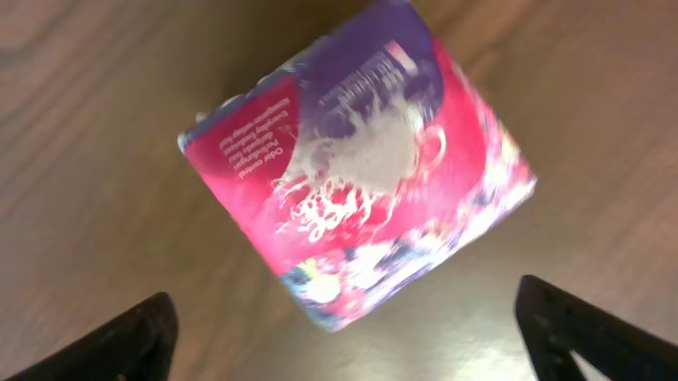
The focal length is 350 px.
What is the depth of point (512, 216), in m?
0.213
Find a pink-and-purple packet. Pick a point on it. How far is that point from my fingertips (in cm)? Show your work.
Where the fingertips would meet: pixel (335, 315), depth: about 9.5 cm
Pink-and-purple packet: pixel (358, 163), depth: about 12.9 cm
Forward = object depth - fingertip depth = 12.9 - 9.5 = 3.4 cm
Right of the fingertips: about 0.9 cm
Down from the fingertips: about -4.4 cm
Distance = sqrt(forward^2 + right^2 + down^2) = sqrt(3.4^2 + 0.9^2 + (-4.4)^2) = 5.6 cm
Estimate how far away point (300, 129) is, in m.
0.128
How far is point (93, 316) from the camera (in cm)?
25.0
